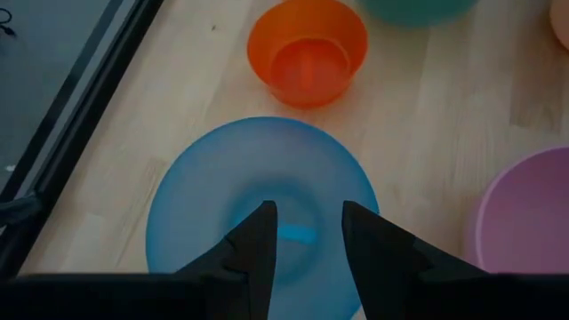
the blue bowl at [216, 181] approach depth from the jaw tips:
10.7 centimetres
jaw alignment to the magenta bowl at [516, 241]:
right: 18.3 centimetres and down: 8.8 centimetres
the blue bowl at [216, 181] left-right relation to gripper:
left
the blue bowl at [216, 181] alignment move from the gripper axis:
left: 6.4 centimetres and down: 3.4 centimetres
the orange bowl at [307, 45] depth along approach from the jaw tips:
25.7 centimetres
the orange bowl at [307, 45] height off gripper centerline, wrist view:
up: 6.9 centimetres
